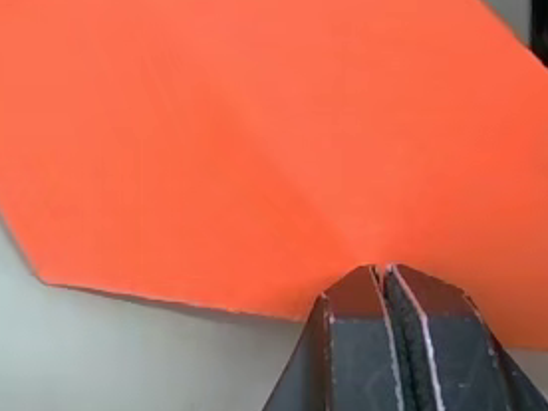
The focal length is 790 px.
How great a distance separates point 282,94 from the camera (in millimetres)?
115

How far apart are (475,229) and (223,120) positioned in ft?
0.129

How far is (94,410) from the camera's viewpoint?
96 mm

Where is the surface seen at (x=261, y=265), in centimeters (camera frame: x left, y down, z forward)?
(0.2, 0.8, 10.0)

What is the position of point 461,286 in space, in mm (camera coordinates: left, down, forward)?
(-23, 10, 95)

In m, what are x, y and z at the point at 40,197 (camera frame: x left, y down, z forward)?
(0.032, -0.001, 0.111)

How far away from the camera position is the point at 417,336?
0.072 m

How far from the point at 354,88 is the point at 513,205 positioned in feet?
0.093

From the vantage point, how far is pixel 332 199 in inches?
4.18

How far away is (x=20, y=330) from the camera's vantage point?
0.330 ft

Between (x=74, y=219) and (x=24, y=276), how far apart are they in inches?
0.40

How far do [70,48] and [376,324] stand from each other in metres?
0.075

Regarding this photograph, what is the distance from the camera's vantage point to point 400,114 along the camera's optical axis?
0.110 m

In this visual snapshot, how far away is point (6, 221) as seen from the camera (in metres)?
0.109

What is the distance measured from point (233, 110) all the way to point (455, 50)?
33 mm

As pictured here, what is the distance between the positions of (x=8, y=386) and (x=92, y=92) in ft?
0.149

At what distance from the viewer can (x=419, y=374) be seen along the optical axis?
0.069 meters

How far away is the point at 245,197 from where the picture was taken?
10.8 cm
